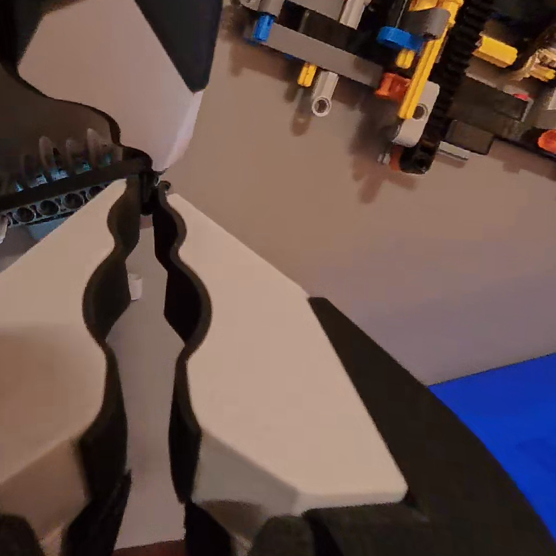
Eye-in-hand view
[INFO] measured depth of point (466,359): 29 centimetres.
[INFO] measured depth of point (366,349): 9 centimetres.
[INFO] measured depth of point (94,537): 23 centimetres.
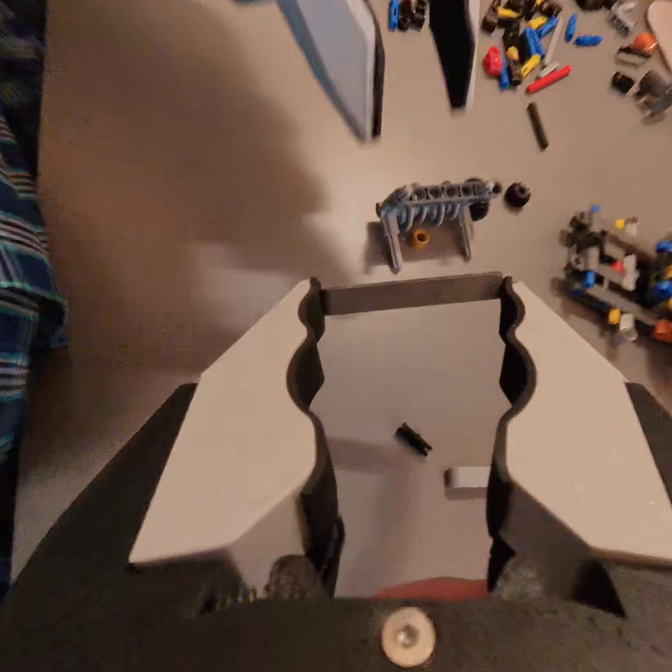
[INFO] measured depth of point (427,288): 13 centimetres.
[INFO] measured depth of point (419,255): 21 centimetres.
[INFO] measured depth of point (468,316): 21 centimetres.
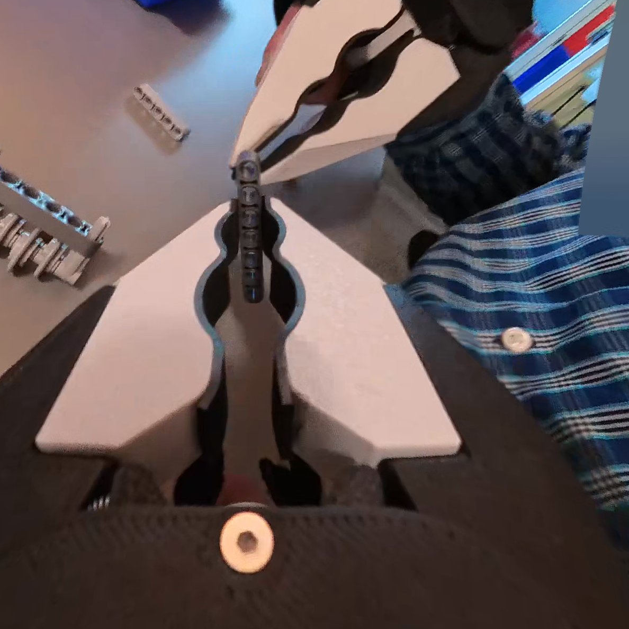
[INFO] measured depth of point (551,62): 413 centimetres.
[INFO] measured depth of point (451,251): 26 centimetres.
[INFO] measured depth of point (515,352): 20 centimetres.
